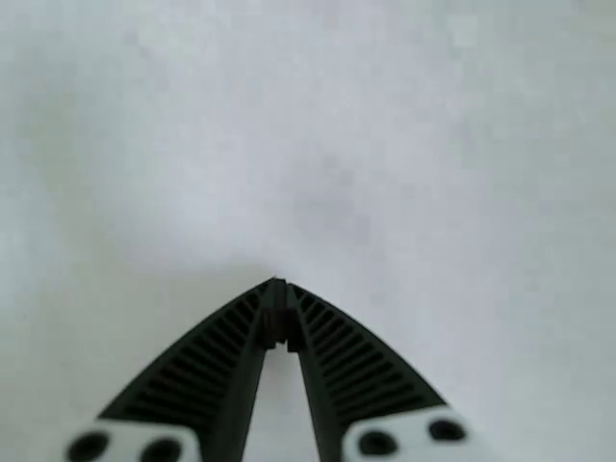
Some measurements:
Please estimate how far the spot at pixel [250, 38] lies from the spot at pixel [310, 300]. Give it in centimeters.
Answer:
8.3 cm
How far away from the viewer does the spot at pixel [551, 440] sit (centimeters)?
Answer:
13.0 cm
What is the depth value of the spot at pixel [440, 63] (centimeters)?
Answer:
12.8 cm
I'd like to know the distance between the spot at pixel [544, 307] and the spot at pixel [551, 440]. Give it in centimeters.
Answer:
4.0 cm
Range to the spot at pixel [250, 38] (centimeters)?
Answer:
13.6 cm
